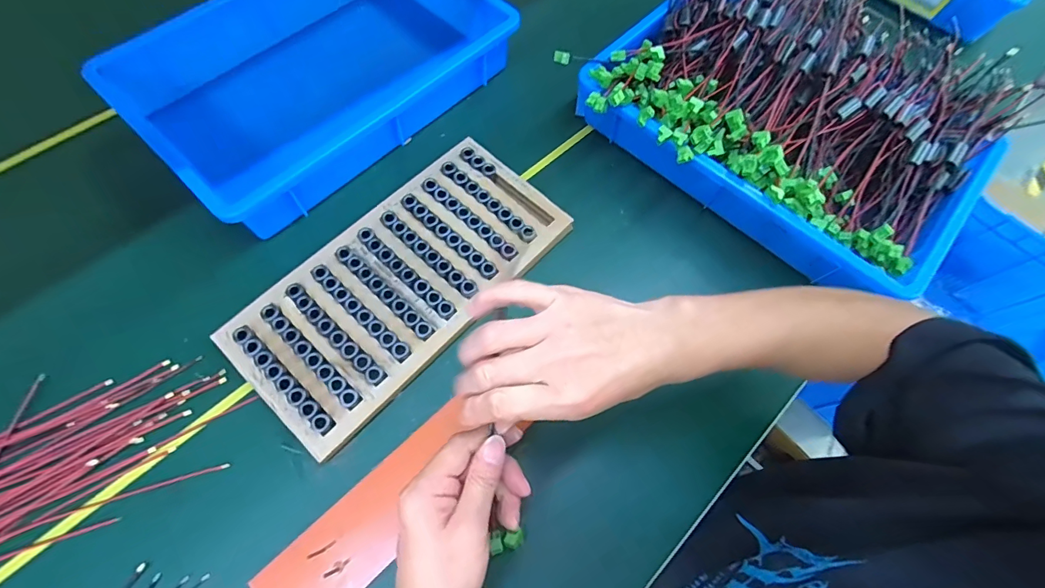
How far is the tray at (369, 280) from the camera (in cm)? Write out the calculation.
Endpoints: (264, 403), (514, 171)
Physical span: about 37.7 cm
Span in the image = sqrt((514 - 264)^2 + (403 - 171)^2) = 341 px
Focal length: about 440 px
Distance = focal length * physical span / span in the image = 440 * 37.7 / 341 = 48.6 cm
